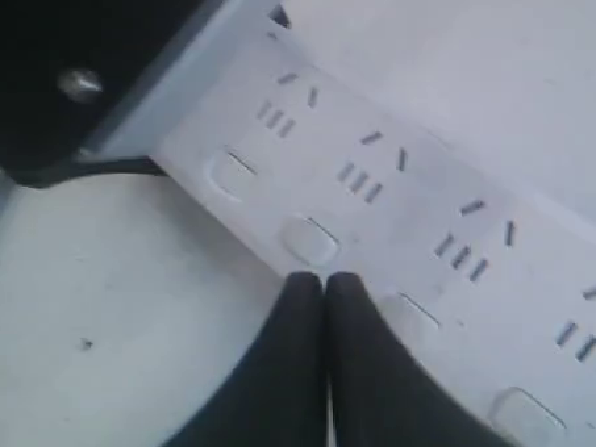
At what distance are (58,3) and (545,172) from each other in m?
0.172

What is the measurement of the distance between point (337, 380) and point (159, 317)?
180 mm

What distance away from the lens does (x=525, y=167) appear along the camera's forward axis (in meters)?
0.233

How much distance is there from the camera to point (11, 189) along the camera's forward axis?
0.999 ft

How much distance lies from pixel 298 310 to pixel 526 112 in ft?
0.548

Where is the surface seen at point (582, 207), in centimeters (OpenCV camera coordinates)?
(9.8, -0.6, 22.3)

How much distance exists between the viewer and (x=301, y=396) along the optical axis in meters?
0.084

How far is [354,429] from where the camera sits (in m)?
0.077

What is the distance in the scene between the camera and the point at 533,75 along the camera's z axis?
24.4 centimetres

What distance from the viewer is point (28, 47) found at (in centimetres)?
13.5

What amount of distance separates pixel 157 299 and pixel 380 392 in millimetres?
191

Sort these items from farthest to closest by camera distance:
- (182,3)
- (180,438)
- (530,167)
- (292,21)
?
(292,21), (530,167), (182,3), (180,438)

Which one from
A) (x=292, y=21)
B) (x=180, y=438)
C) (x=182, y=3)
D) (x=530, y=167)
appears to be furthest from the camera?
(x=292, y=21)

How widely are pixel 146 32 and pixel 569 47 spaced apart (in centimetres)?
17.8

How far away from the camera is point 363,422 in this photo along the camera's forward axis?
77 mm

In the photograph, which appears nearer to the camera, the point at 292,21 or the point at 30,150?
the point at 30,150

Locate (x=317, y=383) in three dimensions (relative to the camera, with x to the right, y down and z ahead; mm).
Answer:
(3, 22, 94)

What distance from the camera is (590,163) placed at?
0.227 metres

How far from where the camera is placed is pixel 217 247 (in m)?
0.261

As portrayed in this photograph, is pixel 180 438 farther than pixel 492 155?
No

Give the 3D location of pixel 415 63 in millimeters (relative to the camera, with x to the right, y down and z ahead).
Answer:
(48, -65, 261)

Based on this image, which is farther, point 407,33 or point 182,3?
point 407,33

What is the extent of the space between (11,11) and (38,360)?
6.78 inches
